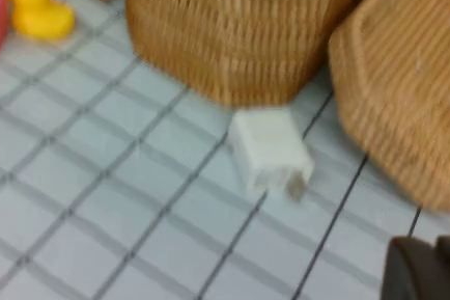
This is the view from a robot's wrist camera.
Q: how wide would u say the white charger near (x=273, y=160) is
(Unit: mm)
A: ~49 millimeters
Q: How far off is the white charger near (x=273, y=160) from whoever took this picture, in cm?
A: ~42.5 centimeters
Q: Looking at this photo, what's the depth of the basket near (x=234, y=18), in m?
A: ~0.447 meters
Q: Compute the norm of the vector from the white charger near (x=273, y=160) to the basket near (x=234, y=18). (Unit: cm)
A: ~10.5 centimeters
